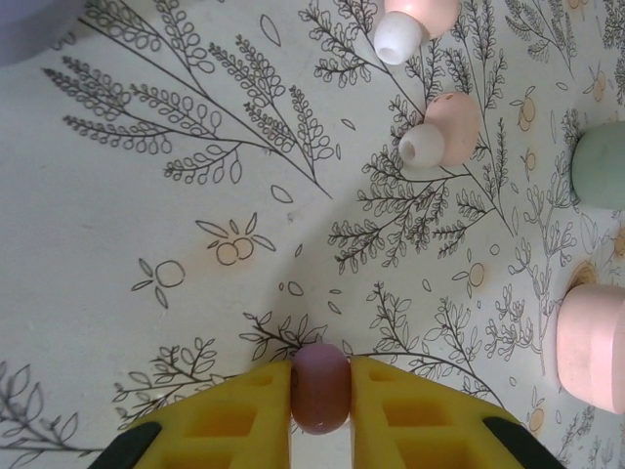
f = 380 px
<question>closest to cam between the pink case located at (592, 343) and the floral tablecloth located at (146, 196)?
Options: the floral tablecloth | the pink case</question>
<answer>the floral tablecloth</answer>
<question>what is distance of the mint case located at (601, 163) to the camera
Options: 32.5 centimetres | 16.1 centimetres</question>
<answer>16.1 centimetres</answer>
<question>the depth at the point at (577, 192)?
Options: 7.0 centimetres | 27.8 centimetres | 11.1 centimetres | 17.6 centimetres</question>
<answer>17.6 centimetres</answer>
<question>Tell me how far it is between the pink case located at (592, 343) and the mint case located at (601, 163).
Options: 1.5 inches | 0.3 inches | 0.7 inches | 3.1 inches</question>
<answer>3.1 inches</answer>
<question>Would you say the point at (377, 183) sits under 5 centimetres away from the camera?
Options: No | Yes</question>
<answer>No</answer>
